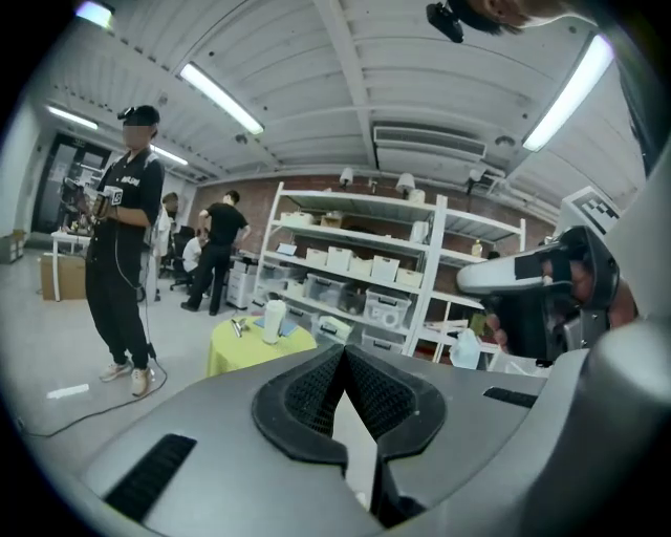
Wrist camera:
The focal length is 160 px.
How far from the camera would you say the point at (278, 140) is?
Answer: 217.7 cm
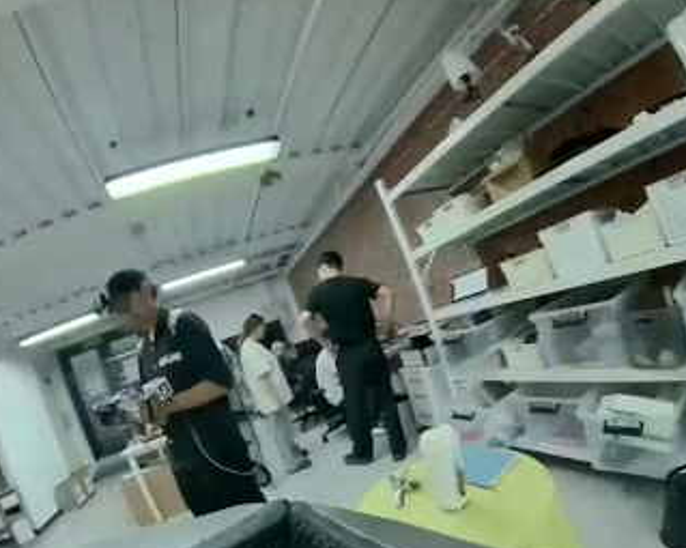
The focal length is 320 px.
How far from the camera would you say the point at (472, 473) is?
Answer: 74.6 cm
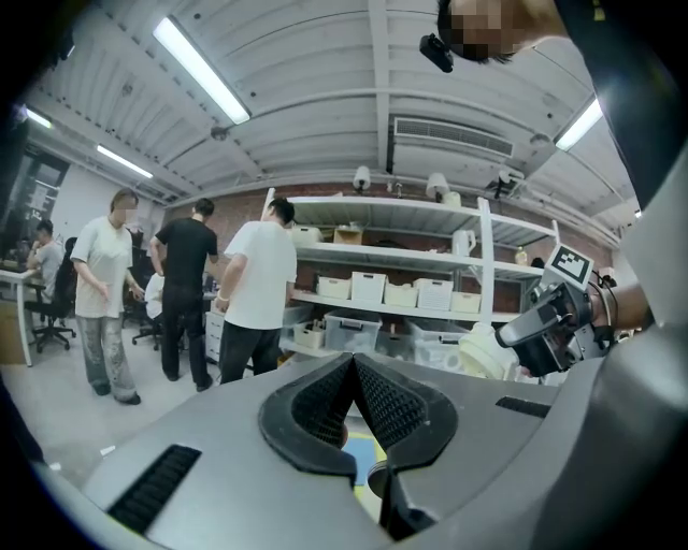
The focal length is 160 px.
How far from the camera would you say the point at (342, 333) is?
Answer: 116.8 cm
